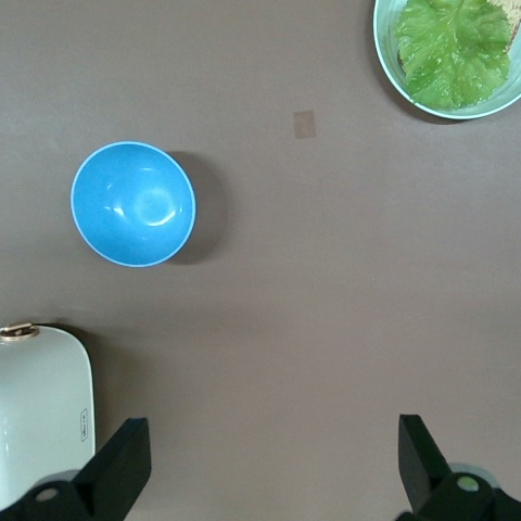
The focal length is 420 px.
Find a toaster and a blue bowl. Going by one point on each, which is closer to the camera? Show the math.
Toaster: pixel (23, 409), depth ≈ 41.3 cm
Blue bowl: pixel (131, 194), depth ≈ 49.2 cm
Depths: 41.3 < 49.2
Closer to the camera: toaster
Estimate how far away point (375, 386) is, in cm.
54.8
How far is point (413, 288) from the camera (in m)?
0.52
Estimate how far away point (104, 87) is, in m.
0.48
